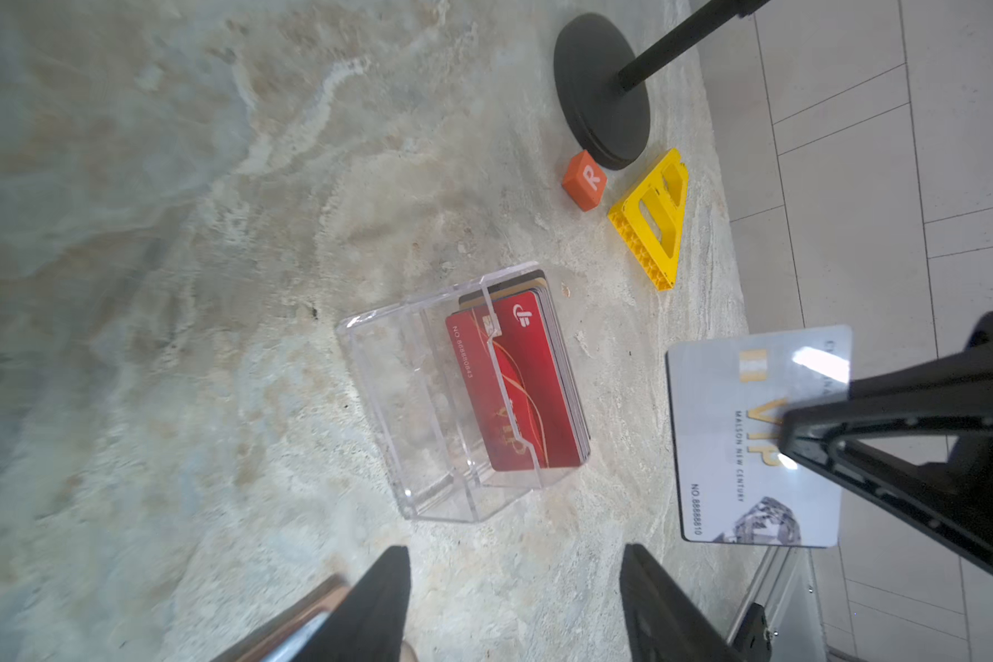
- If the arm swaps the places of the whitish-blue credit card seen at (757, 434) and the dark red card seen at (518, 387), which way does the whitish-blue credit card seen at (757, 434) travel in the image, right or left?
- left
- If a robot told to pick up whichever of the whitish-blue credit card seen at (757, 434) or the dark red card seen at (518, 387) is on the right grabbed the wrong one, which did it grab?
- the dark red card
